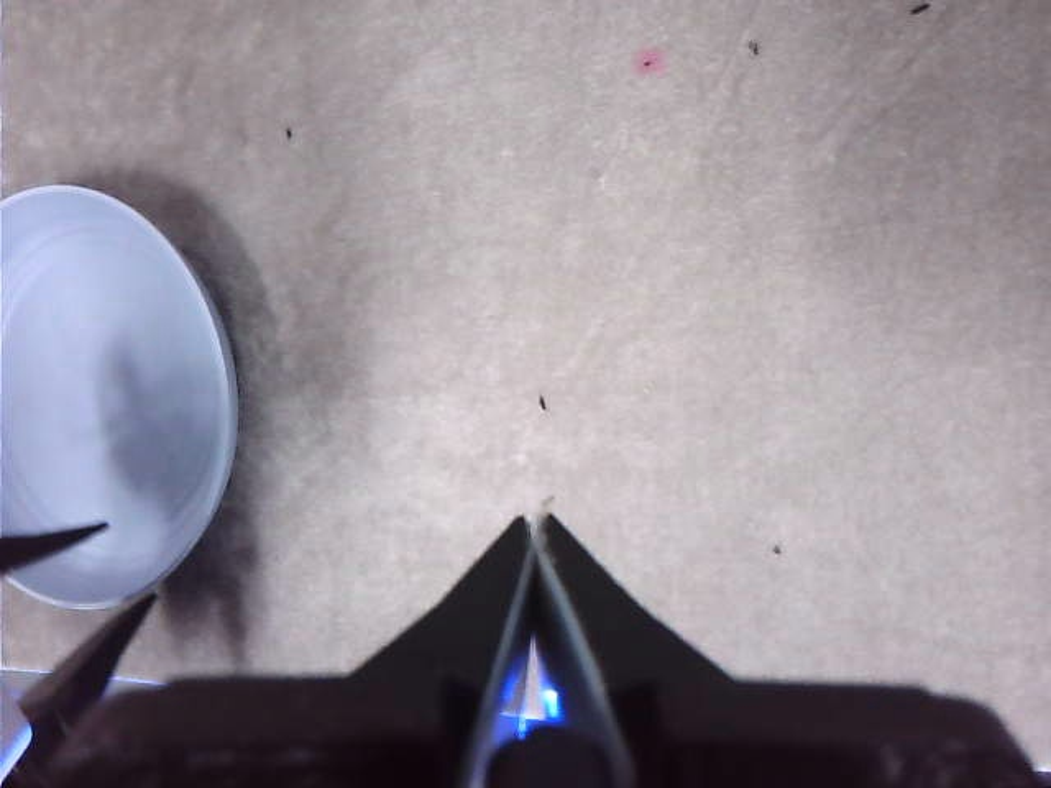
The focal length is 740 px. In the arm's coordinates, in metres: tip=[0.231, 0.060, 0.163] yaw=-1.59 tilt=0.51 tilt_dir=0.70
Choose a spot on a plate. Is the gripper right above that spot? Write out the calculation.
Plate: pixel (119, 384)
Spot straight below the gripper: (679, 461)
Error right in the image ≈ -0.283 m
Error up in the image ≈ 0.027 m
Image right, in the arm's axes = (cos(yaw), sin(yaw)) = (cos(-1.59), sin(-1.59)) = (-0.019, -1.000)
Image up, in the arm's axes = (-sin(yaw), cos(yaw)) = (1.000, -0.019)
Move = error right × image right + error up × image up = -0.283 × (-0.019, -1.000) + 0.027 × (1.000, -0.019) = (0.032, 0.282) m
New position = tip + move = (0.231, 0.060) + (0.032, 0.282) = (0.263, 0.342) m
Length of the move = √(0.032² + 0.282²) = 0.284 m
Lined up (within 0.02 m)? 0.284 ≥ 0.02, so no
